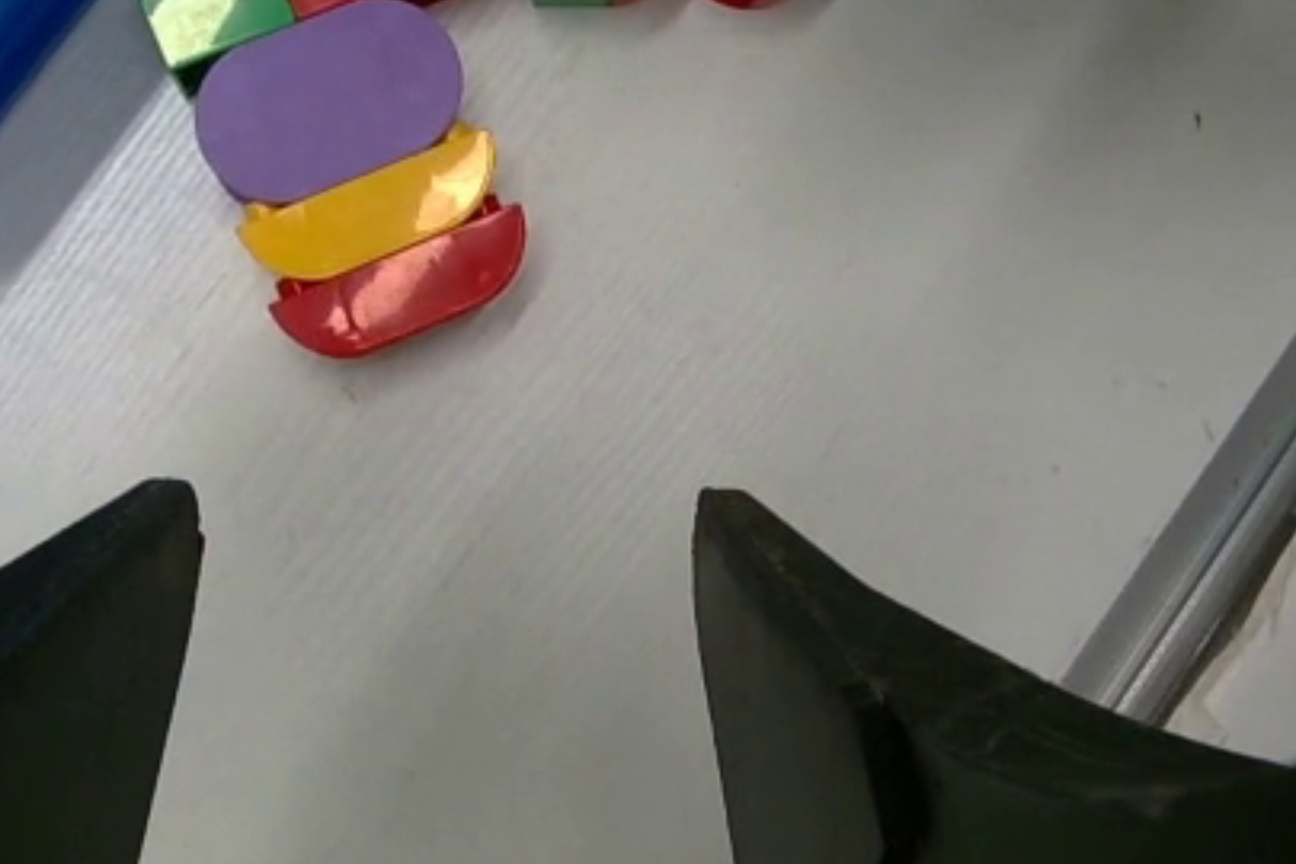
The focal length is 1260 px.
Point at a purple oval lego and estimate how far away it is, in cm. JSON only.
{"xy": [350, 91], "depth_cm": 29.2}
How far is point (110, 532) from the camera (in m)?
0.12
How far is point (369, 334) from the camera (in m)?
0.29
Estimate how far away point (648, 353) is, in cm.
33.1
